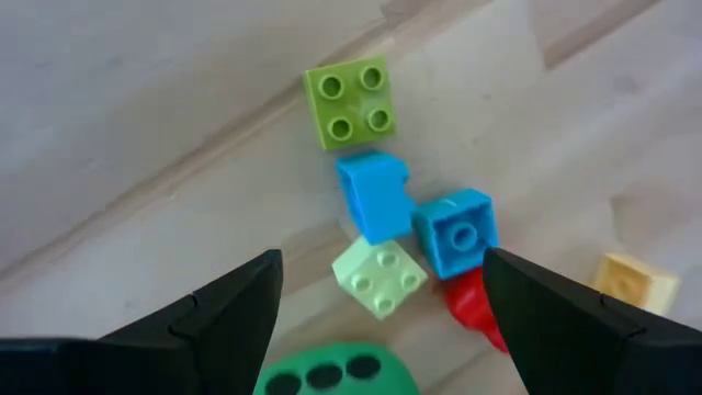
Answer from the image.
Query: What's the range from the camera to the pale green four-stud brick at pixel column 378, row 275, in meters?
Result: ~0.164 meters
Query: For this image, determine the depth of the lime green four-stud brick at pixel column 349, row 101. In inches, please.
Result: ~5.5 inches
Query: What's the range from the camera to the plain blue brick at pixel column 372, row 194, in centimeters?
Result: ~13.9 centimeters
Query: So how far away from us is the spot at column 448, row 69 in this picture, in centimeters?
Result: ~16.4 centimeters
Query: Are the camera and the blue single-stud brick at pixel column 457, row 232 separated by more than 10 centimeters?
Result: Yes
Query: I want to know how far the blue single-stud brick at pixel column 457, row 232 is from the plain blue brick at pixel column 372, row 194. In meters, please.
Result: ~0.055 meters
